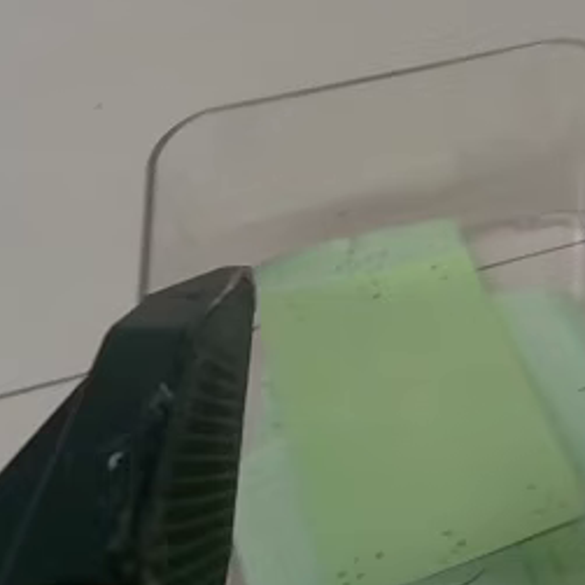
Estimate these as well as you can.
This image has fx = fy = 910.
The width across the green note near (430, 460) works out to six centimetres.
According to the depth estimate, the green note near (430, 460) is nineteen centimetres from the camera.
